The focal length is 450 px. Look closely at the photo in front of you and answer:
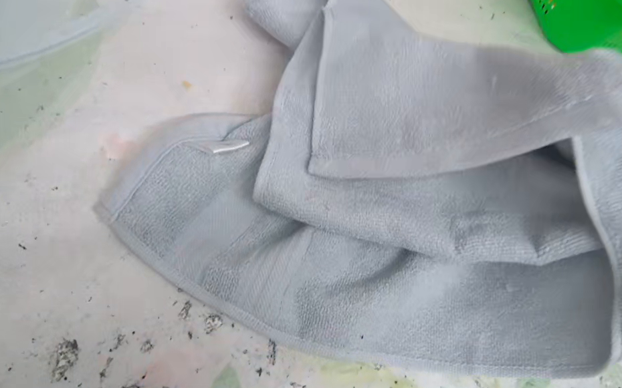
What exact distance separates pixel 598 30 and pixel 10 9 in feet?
1.53

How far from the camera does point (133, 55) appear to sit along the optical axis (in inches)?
12.57

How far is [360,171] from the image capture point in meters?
0.27

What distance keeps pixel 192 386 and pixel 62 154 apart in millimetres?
146

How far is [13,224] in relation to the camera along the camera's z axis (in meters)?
0.26

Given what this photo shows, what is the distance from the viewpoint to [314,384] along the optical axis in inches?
10.25

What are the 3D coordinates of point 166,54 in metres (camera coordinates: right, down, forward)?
(-0.098, -0.092, 0.325)

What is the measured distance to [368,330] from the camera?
10.93 inches

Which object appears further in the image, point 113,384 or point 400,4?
point 400,4

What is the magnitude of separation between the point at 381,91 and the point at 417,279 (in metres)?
0.12

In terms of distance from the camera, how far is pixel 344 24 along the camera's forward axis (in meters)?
0.31

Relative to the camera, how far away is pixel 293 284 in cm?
28.0

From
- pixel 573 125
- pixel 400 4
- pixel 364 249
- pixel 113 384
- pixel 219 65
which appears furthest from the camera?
pixel 400 4

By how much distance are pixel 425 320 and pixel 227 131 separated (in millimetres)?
175

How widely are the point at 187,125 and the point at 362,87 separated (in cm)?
11.7

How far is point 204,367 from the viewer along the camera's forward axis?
25.3 centimetres

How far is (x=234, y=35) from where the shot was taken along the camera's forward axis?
0.34 metres

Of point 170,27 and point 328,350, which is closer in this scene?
point 328,350

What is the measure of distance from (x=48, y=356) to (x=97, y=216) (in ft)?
0.23

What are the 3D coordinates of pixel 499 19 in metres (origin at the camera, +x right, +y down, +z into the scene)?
(0.192, -0.166, 0.427)

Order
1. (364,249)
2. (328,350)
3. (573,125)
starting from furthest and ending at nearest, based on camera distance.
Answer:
(364,249) → (328,350) → (573,125)

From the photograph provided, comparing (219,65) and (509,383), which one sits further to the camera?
(219,65)

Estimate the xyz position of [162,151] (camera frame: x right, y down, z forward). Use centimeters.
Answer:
(-9.1, -2.6, 29.5)
